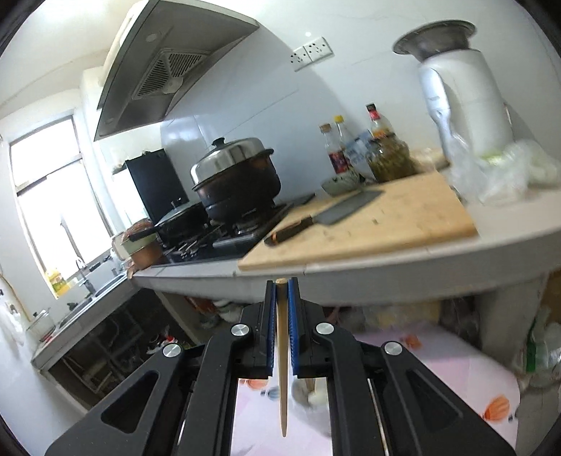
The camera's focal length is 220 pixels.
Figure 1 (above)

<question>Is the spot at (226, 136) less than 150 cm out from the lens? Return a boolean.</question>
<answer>True</answer>
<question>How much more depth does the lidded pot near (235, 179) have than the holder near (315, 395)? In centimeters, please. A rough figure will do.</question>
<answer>About 36 cm further away.</answer>
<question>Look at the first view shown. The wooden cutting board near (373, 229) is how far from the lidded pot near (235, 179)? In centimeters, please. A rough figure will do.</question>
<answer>roughly 41 cm</answer>
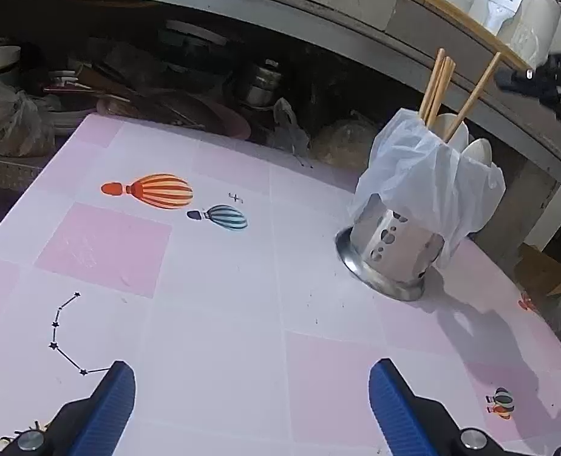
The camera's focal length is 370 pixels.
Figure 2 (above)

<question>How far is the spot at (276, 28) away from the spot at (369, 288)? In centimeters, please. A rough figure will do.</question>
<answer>Best guess: 33 cm.</answer>
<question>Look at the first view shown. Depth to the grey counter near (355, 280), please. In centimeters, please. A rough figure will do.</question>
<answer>Roughly 32 cm.</answer>
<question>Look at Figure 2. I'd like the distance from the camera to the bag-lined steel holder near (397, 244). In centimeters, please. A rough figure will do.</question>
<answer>36 cm, roughly.</answer>
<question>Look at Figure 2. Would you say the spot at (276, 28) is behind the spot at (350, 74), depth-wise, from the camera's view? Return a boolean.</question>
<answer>False</answer>
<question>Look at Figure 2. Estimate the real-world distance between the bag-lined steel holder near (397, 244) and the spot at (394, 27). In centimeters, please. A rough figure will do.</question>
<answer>roughly 26 cm</answer>
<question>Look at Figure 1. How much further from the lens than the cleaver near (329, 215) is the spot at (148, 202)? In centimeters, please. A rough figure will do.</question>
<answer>By about 66 cm.</answer>
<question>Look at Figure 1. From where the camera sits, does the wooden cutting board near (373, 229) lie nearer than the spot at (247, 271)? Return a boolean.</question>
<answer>True</answer>
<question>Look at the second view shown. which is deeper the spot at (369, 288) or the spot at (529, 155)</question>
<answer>The spot at (529, 155), I'd say.</answer>
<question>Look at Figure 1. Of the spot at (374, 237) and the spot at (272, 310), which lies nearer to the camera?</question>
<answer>Pretty sure it's the spot at (272, 310).</answer>
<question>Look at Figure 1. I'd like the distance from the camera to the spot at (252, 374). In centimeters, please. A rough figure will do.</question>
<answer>Estimated at 7 cm.</answer>
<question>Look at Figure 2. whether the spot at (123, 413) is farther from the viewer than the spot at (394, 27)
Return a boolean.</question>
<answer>False</answer>
